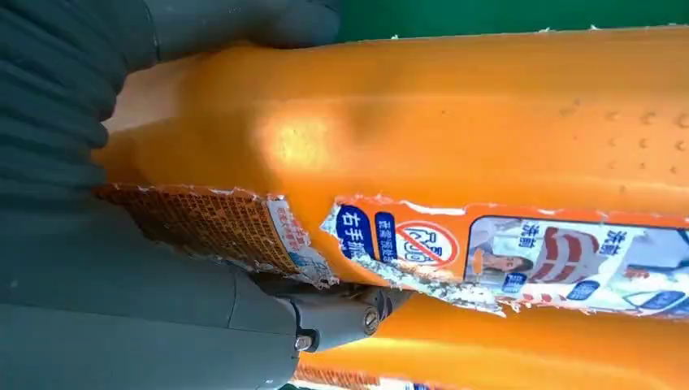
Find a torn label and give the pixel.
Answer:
[244, 236]

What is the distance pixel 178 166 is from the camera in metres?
0.104
